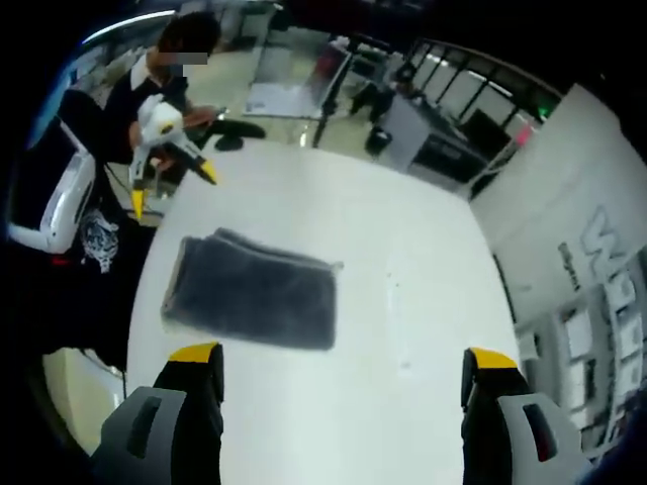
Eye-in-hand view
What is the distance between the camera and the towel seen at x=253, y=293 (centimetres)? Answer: 36.8
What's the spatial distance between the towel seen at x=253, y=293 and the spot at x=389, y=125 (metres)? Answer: 2.800
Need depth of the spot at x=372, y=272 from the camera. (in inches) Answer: 20.2
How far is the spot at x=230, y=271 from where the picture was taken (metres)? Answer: 0.376
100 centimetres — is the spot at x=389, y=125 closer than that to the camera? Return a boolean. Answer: False
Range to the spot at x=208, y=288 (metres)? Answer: 0.345
